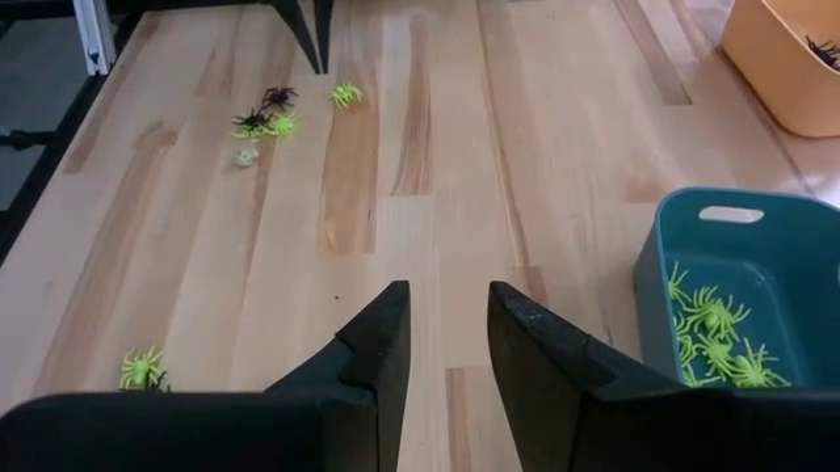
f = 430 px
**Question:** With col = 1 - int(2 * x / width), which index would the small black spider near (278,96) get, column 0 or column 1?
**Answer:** column 1

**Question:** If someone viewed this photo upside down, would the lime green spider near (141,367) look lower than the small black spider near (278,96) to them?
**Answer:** no

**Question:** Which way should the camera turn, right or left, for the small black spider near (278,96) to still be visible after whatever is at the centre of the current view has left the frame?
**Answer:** left

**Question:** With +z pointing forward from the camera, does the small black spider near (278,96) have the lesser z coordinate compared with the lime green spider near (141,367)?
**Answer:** no

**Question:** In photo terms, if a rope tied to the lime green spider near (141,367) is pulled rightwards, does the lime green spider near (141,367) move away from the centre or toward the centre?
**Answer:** toward the centre

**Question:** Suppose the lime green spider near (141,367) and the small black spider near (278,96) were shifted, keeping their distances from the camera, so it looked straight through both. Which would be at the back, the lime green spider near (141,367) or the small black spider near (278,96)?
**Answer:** the small black spider

